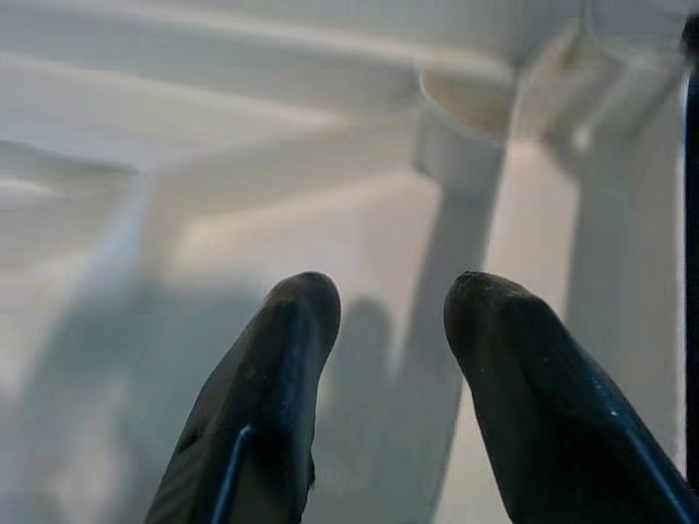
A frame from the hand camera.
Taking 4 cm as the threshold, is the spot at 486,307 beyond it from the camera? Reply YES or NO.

YES

